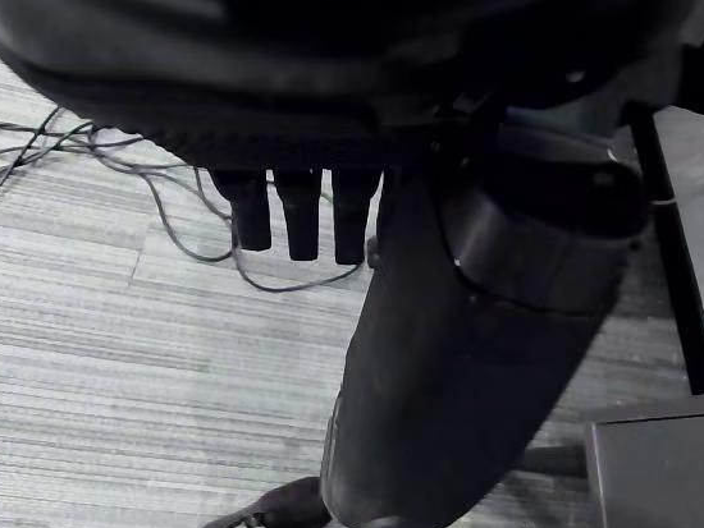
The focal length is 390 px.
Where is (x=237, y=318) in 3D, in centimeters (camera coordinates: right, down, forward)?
(-19.2, 9.4, 65.3)

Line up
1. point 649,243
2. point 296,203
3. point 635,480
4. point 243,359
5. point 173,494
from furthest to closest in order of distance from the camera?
point 649,243 > point 243,359 > point 173,494 > point 635,480 > point 296,203

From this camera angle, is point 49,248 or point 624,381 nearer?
point 49,248

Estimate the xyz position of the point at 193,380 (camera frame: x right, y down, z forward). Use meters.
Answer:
(-0.244, 0.181, 0.594)

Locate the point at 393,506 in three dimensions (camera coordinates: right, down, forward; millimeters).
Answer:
(10, 57, 88)

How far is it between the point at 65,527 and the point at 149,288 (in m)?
0.344

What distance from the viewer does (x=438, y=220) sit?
0.186 ft

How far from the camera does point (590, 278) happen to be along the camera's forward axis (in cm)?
4.7

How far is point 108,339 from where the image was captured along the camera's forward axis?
60.1cm

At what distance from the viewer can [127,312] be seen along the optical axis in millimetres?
625

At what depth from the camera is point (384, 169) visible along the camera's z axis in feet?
0.280

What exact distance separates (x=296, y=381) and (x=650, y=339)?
2.390 feet

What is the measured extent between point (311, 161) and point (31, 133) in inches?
35.35

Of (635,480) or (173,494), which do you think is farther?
(173,494)

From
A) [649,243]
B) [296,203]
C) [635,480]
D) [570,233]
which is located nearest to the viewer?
[570,233]

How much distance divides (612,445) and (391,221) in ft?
1.434

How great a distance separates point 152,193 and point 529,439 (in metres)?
0.793

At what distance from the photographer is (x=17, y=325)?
1.928 ft

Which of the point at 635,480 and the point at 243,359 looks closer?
the point at 635,480

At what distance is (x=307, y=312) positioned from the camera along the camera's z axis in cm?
68.7

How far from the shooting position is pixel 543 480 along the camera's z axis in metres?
0.639

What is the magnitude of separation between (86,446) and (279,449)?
0.265 metres

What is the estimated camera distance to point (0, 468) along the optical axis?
1.664ft
